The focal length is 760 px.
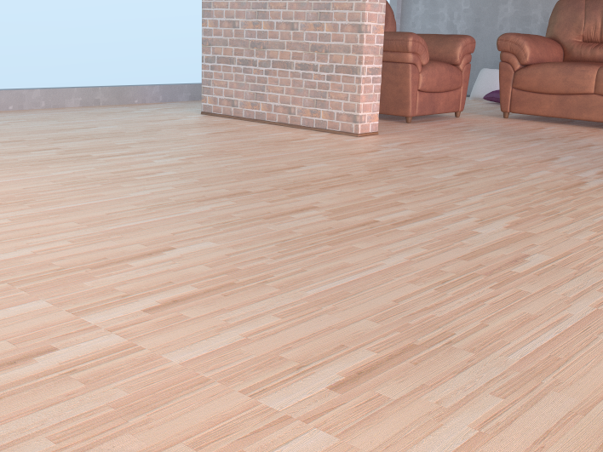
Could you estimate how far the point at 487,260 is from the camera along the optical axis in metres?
2.11

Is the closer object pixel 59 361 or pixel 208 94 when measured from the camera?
pixel 59 361

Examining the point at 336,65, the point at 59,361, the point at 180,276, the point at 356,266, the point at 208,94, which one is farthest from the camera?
the point at 208,94

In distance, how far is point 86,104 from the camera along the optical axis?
5645 millimetres

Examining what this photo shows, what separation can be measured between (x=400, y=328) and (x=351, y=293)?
9.1 inches

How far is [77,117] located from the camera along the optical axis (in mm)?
4990

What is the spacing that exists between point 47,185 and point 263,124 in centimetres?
229

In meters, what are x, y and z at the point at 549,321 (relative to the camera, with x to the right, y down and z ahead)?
(0.55, 0.21, 1.66)

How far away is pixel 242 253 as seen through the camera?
82.1 inches

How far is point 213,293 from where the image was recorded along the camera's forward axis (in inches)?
69.2

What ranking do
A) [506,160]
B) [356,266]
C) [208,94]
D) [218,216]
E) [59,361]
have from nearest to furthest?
[59,361]
[356,266]
[218,216]
[506,160]
[208,94]

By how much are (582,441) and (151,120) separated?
4.18m

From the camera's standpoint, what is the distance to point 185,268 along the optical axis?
193 centimetres

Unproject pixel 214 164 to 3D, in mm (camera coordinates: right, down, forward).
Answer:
(-396, -278, 3431)

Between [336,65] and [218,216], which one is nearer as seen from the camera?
[218,216]

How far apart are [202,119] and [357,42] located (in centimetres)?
126

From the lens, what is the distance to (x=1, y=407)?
120cm

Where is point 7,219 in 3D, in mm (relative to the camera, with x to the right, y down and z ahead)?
(-913, -21, 2349)

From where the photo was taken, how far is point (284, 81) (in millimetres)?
4871

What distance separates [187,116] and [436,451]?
4.42m

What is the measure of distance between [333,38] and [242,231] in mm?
2543

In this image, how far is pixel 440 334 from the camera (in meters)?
1.57

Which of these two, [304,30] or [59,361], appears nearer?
[59,361]
